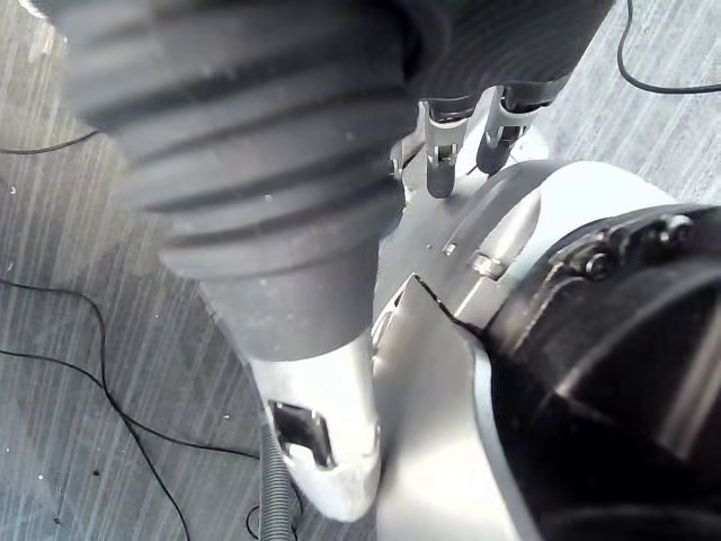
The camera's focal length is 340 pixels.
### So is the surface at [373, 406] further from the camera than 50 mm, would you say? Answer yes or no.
yes

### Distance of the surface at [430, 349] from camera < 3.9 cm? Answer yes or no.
no

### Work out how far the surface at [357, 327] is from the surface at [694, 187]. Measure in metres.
roughly 0.826 m

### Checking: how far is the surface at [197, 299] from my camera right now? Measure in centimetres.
roughly 66.7 cm

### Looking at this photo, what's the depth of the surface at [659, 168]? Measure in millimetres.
roughly 584 mm

